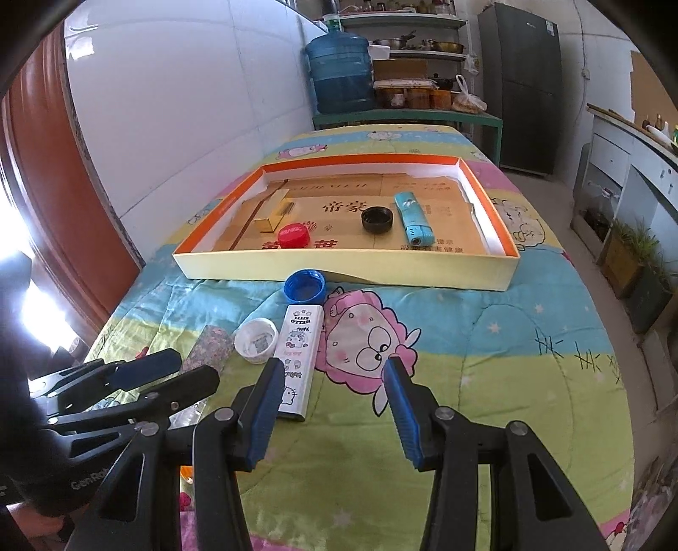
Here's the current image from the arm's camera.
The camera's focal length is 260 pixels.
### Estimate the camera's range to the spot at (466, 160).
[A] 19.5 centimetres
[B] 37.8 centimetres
[B] 37.8 centimetres

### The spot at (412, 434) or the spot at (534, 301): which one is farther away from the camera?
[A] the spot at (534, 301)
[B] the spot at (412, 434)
[A] the spot at (534, 301)

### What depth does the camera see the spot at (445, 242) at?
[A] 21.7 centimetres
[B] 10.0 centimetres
[A] 21.7 centimetres

